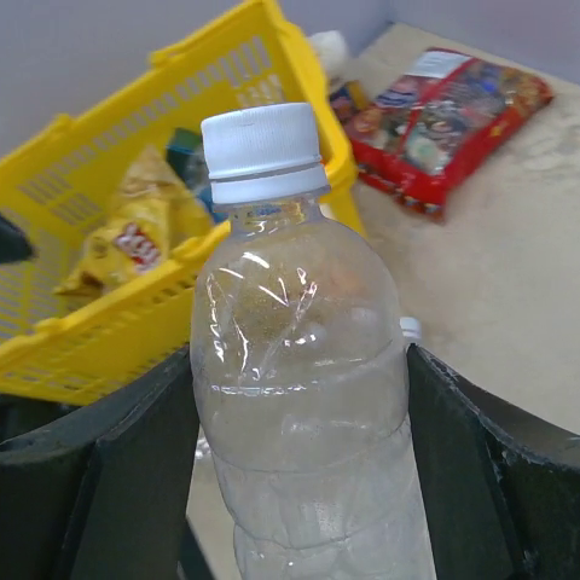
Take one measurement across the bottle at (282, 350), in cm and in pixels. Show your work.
Real size ≈ 5.7 cm
Endpoints: (192, 362), (402, 336)
Size in pixels = sqrt((402 - 192)^2 + (362 - 336)^2) = 212 px
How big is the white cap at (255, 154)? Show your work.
Real size ≈ 2.8 cm
Endpoints: (207, 163), (318, 143)
Size in pixels = sqrt((318 - 207)^2 + (163 - 143)^2) = 113 px
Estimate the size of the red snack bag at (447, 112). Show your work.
Real size ≈ 20.8 cm
Endpoints: (378, 187), (493, 64)
Size in pixels = sqrt((493 - 378)^2 + (187 - 64)^2) = 168 px
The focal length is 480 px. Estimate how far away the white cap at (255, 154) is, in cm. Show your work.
Distance = focal length * real size / size in pixels = 480 * 2.8 / 113 = 11.9 cm
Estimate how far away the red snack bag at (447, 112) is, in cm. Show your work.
Distance = focal length * real size / size in pixels = 480 * 20.8 / 168 = 59.4 cm
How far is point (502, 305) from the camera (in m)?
0.500
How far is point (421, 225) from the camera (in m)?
0.588
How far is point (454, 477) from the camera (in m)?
0.098
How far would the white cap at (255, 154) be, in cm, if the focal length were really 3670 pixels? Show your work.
Distance = focal length * real size / size in pixels = 3670 * 2.8 / 113 = 90.9 cm
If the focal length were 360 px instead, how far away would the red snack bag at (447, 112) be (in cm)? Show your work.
Distance = focal length * real size / size in pixels = 360 * 20.8 / 168 = 44.6 cm
